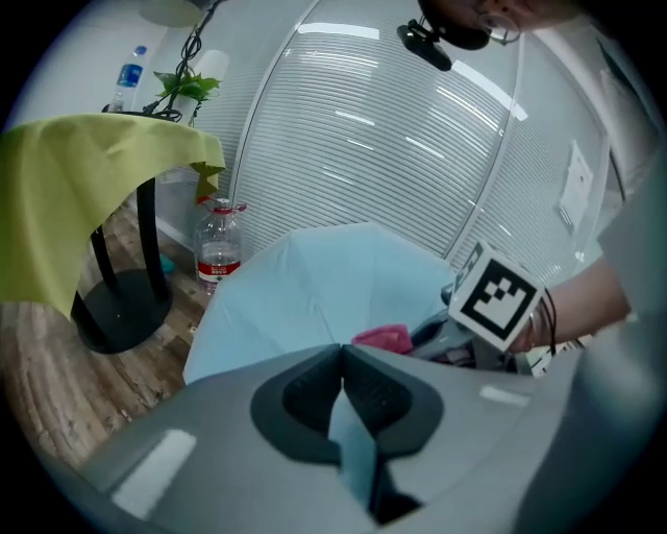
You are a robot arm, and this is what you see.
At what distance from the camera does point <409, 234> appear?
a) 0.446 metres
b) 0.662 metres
b) 0.662 metres
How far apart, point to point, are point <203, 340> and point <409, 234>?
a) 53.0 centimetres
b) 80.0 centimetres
b) 80.0 centimetres
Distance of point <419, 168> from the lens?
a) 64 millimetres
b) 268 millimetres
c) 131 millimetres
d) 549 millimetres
d) 549 millimetres
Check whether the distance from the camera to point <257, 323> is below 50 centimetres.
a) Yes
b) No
a) Yes
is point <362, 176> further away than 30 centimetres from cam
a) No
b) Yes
b) Yes
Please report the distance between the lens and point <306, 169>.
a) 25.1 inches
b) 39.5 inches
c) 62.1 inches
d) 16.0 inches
a) 25.1 inches
